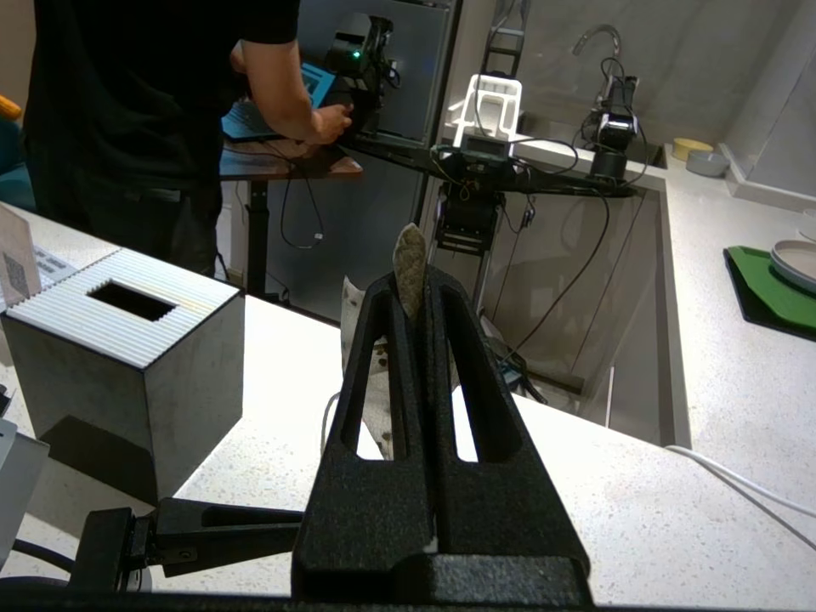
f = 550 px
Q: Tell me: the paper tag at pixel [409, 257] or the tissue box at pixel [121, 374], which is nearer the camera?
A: The paper tag
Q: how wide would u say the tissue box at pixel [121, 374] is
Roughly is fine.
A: About 0.22 m
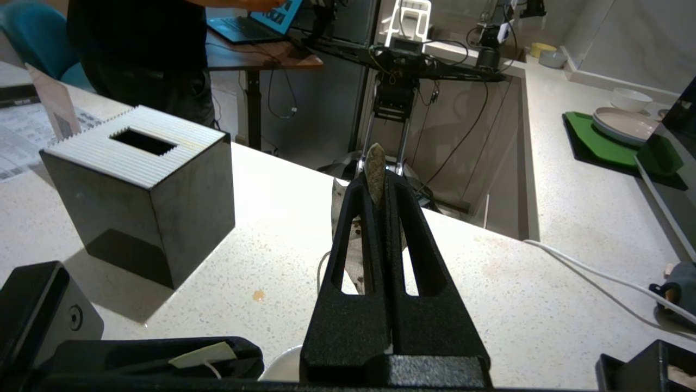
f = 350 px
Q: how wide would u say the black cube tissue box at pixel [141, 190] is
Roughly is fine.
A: About 0.20 m
